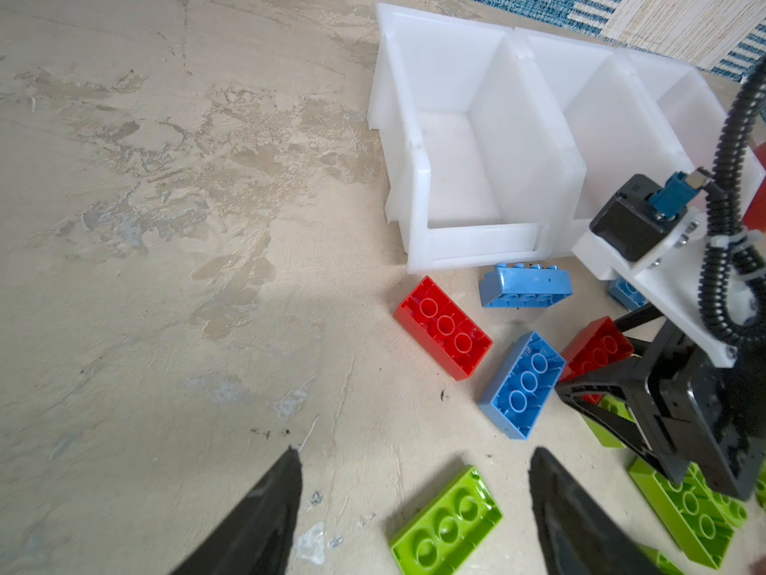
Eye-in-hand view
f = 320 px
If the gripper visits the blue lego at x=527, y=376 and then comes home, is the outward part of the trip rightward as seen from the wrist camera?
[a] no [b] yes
b
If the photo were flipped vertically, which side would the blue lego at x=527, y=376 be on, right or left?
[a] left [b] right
b
